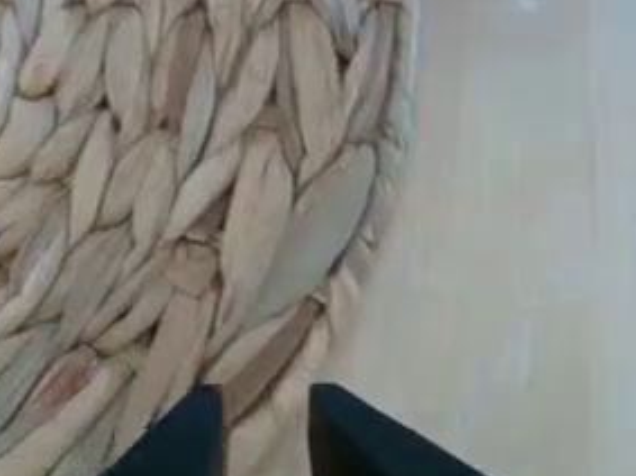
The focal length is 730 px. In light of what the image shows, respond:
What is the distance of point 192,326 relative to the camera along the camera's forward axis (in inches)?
6.25

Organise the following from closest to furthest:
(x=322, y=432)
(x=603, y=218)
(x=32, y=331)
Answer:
(x=322, y=432)
(x=32, y=331)
(x=603, y=218)

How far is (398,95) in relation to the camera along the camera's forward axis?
19.0 centimetres

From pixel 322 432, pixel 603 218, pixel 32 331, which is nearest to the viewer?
pixel 322 432

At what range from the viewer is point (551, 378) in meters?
0.185

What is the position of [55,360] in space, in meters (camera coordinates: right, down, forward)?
(-0.058, 0.027, 0.154)

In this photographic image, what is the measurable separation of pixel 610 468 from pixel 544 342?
3.2cm

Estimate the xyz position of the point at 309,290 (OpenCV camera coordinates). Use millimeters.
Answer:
(-3, 12, 168)

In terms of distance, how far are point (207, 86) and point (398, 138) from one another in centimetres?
4.9

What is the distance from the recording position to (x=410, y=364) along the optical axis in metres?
0.180

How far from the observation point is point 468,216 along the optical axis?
195 millimetres

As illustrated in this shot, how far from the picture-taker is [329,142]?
179 millimetres

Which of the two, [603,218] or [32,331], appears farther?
[603,218]

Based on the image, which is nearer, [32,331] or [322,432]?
[322,432]

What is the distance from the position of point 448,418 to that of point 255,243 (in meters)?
0.063

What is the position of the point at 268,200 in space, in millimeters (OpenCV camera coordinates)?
(-12, -8, 171)

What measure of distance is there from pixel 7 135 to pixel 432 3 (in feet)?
0.391

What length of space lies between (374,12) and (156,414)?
11.3cm

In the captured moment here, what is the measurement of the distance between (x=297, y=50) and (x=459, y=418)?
98 mm

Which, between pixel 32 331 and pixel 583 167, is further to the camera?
pixel 583 167

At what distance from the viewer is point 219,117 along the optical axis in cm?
17.7

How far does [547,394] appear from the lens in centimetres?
18.4

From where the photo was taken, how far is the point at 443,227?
0.632 ft
